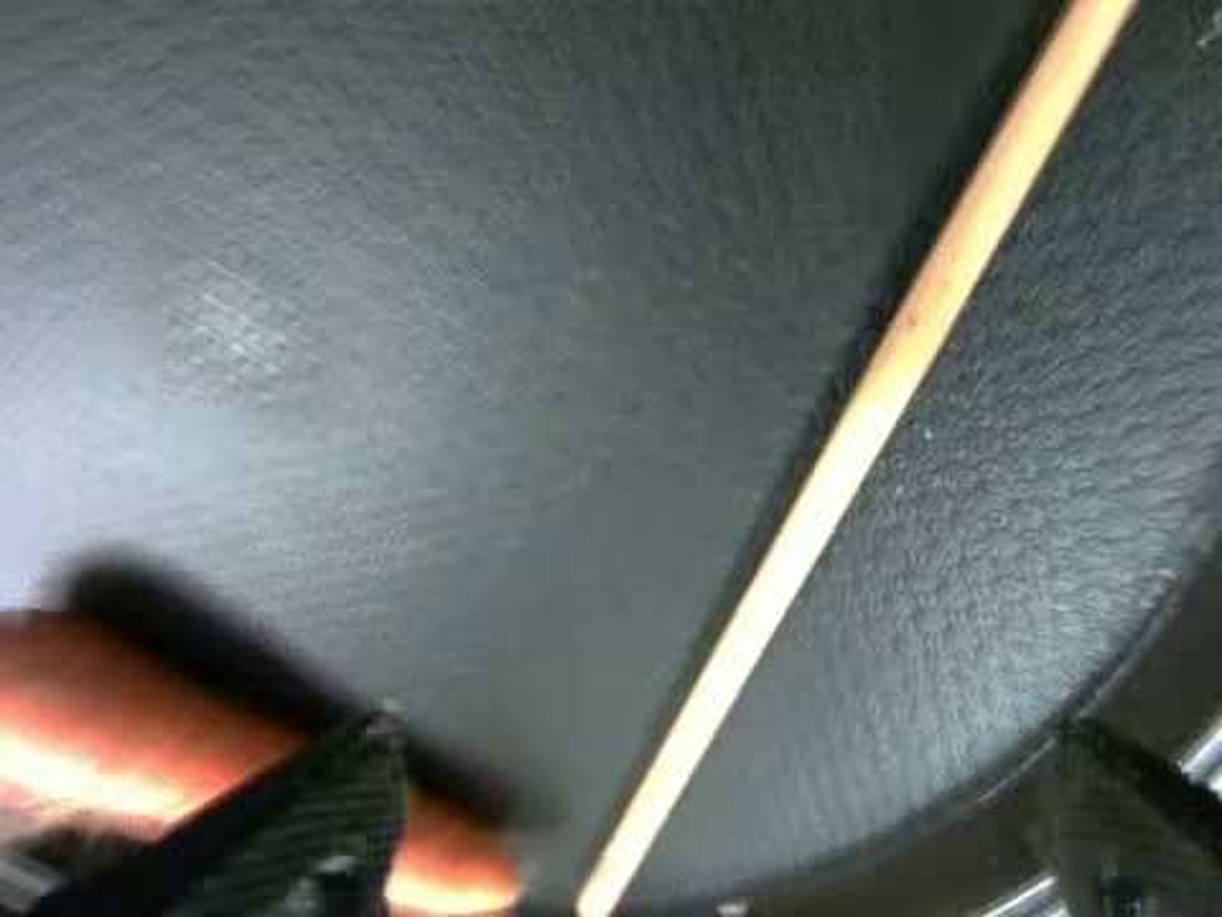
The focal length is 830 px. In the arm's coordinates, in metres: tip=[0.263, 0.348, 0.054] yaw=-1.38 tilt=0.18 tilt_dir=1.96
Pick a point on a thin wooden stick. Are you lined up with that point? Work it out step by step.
Thin wooden stick: pixel (887, 390)
Going straight down, the gripper lands at: (786, 508)
Offset right in the image: about 0.016 m
Offset up in the image: about 0.023 m
Image right, in the arm's axes = (cos(yaw), sin(yaw)) = (cos(-1.38), sin(-1.38)) = (0.190, -0.982)
Image up, in the arm's axes = (-sin(yaw), cos(yaw)) = (0.982, 0.190)
Move = offset right * image right + offset up * image up = 0.016 * (0.190, -0.982) + 0.023 * (0.982, 0.190) = (0.026, -0.011) m
Goal = tip + move = (0.263, 0.348) + (0.026, -0.011) = (0.289, 0.337) m
Distance to move = sqrt(0.026^2 + (-0.011)^2) = 0.028 m
Lined up (within 0.02 m)? 0.028 >= 0.02, so no
